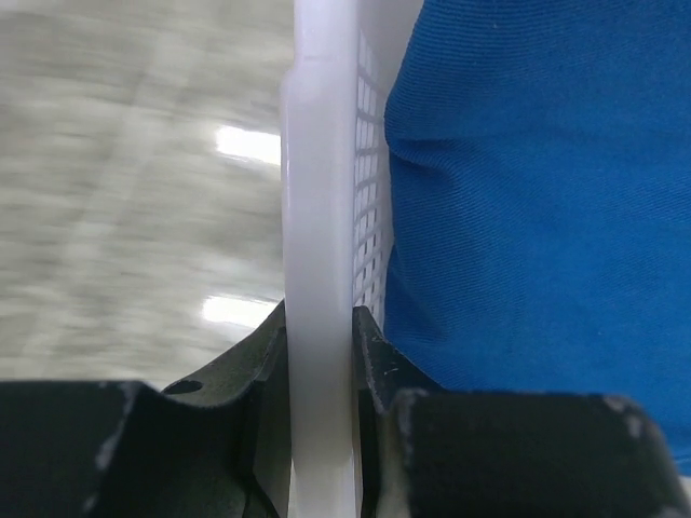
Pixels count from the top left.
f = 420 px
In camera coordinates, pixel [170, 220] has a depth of 0.20 meters.
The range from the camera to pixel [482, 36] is 0.14 meters.
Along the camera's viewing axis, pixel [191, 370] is 0.23 meters out.
